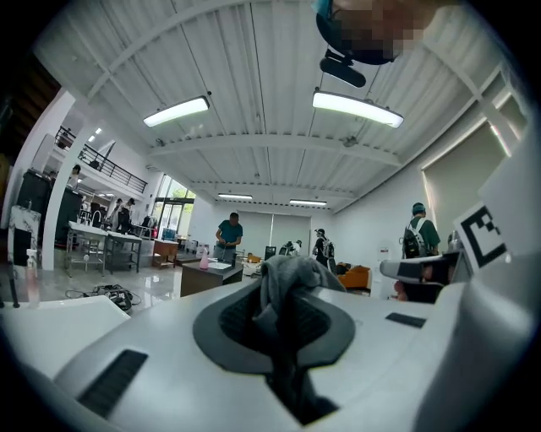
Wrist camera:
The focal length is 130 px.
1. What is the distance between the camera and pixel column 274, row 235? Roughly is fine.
around 5.56 metres
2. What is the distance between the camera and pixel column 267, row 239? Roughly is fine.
around 5.57 metres
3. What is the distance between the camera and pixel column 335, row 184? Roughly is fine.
around 3.38 metres
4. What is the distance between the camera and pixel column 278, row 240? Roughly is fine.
around 5.53 metres
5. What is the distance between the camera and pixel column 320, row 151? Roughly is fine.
around 2.23 metres
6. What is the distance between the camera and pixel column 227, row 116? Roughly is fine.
around 1.67 metres
